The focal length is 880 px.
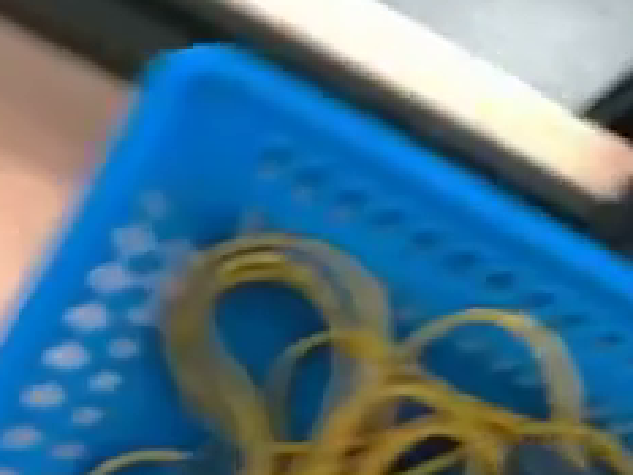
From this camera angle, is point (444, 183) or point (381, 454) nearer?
point (444, 183)

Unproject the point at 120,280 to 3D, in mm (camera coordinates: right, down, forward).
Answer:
(-31, 7, 141)

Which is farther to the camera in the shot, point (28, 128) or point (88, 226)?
point (28, 128)

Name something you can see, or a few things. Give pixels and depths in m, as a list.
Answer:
- blue basket (63,462): 0.157 m

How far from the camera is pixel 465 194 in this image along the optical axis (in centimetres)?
13.3

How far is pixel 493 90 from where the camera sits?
19.2cm

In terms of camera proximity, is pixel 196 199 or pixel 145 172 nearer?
pixel 145 172

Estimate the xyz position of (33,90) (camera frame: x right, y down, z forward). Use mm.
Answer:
(-60, -31, 188)

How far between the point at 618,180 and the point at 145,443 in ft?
0.353

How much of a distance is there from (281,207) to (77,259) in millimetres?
46

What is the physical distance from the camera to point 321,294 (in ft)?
0.580

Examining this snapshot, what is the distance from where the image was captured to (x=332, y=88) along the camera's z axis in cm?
18.1

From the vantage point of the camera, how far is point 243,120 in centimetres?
13.8

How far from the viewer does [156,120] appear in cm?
12.9

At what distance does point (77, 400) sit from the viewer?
0.485 feet

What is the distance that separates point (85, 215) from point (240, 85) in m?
0.029

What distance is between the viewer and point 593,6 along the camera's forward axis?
3.880 ft

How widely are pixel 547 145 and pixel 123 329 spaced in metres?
0.093
